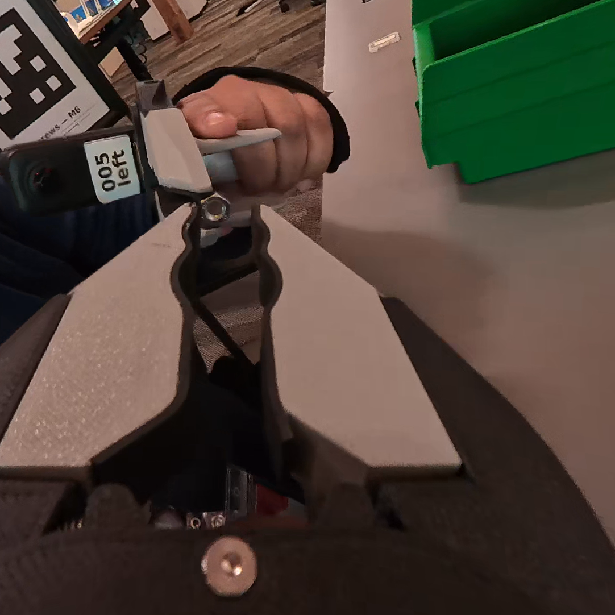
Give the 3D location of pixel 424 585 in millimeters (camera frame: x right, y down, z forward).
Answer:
(11, 29, 55)

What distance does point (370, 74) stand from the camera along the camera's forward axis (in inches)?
20.54

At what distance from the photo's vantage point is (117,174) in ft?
0.884

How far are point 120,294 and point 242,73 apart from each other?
0.710ft

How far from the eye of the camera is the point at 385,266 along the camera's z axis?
0.328 m

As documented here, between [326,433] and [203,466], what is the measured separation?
0.964 feet

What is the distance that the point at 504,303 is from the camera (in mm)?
277

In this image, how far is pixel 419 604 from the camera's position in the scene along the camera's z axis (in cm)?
5.4

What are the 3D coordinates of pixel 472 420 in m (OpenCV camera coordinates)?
(0.024, 0.016, 0.078)

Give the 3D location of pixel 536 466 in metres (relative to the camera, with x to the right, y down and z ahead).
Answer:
(0.030, 0.021, 0.074)

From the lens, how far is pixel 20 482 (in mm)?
60

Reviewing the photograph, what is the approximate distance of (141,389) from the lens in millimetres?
73

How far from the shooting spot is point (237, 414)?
16.08 inches

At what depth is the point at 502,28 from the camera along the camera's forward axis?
42.1 cm
